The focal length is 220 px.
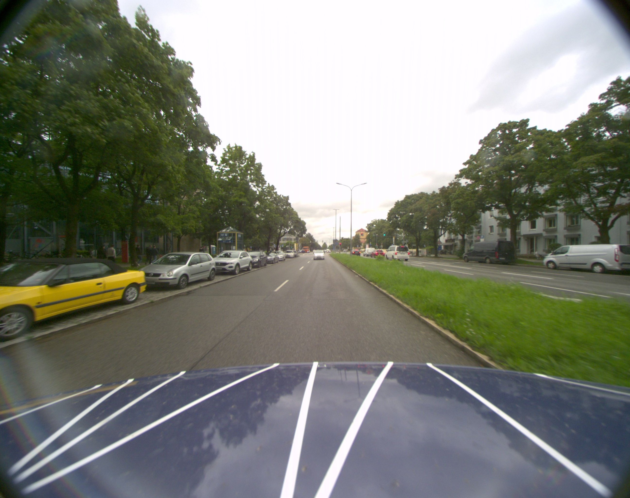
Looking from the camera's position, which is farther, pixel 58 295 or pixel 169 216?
pixel 169 216

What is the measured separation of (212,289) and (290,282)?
352 cm

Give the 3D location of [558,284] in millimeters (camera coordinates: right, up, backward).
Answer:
(10855, -1493, -9899)

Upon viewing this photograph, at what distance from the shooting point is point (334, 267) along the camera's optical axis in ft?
62.8

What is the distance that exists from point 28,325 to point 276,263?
872 inches

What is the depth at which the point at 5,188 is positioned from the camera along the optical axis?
10.5 meters

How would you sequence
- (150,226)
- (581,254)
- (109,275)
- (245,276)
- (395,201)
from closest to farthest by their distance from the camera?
(109,275), (245,276), (581,254), (150,226), (395,201)

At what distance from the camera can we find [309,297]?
7.72 metres

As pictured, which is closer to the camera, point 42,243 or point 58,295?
point 58,295

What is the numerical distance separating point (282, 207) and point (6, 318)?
40.1m

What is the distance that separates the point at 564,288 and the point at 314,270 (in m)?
13.0

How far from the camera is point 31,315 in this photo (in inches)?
164

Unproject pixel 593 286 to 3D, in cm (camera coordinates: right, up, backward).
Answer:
(1186, -150, -947)

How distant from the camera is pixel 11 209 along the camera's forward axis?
15.7 metres

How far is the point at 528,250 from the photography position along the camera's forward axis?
107 feet

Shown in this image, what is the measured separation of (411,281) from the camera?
8.14 m

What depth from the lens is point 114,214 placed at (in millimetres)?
16143

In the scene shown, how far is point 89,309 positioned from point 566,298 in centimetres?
1347

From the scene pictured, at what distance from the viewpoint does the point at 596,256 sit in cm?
1485

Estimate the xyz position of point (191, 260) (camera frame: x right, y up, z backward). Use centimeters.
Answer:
(-548, -39, -969)

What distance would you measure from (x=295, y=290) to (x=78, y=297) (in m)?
6.13

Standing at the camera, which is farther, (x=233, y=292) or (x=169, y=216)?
(x=169, y=216)

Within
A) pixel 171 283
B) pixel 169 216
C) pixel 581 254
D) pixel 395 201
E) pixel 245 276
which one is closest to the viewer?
pixel 171 283
